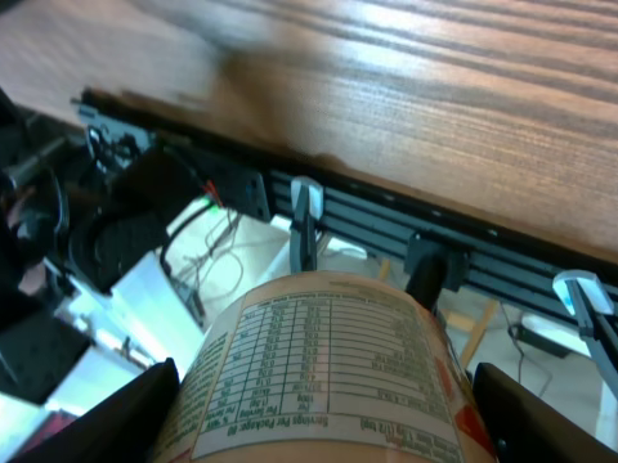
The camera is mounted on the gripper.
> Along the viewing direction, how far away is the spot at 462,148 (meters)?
About 0.262 m.
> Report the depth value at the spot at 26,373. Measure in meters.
About 0.279 m.
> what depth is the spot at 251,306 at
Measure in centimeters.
About 9.1 cm.
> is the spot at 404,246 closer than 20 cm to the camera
Nope.
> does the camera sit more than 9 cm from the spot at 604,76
Yep.
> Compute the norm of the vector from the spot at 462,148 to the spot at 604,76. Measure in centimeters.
About 8.5 cm.
